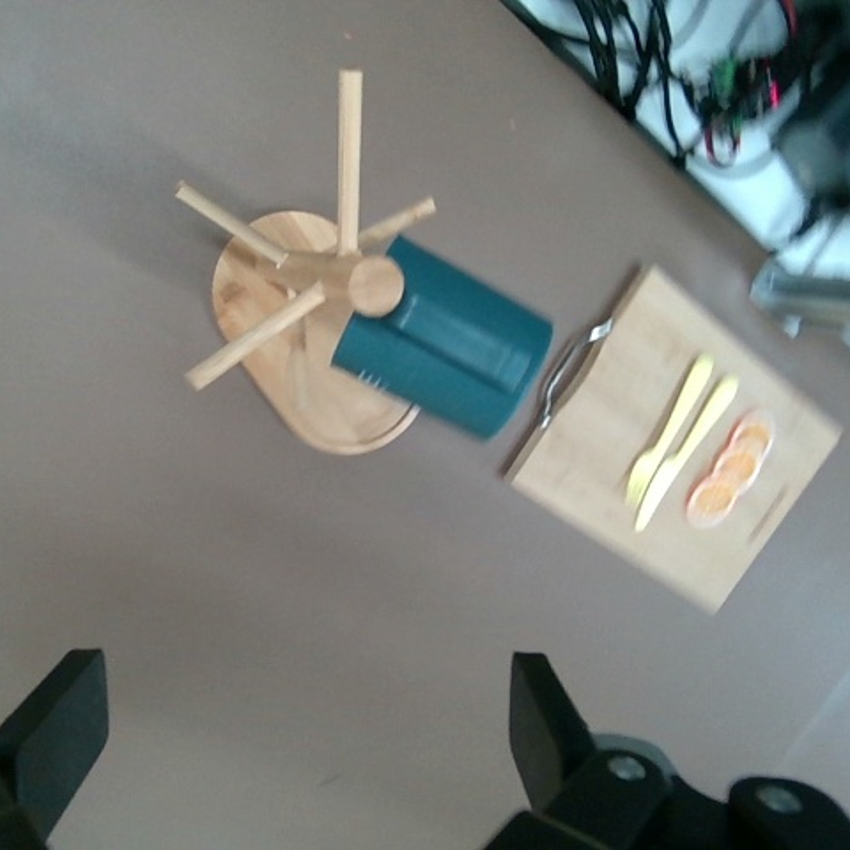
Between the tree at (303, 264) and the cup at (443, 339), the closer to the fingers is the cup.
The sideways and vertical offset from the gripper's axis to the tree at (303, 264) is 0.015 m left and 0.134 m up.
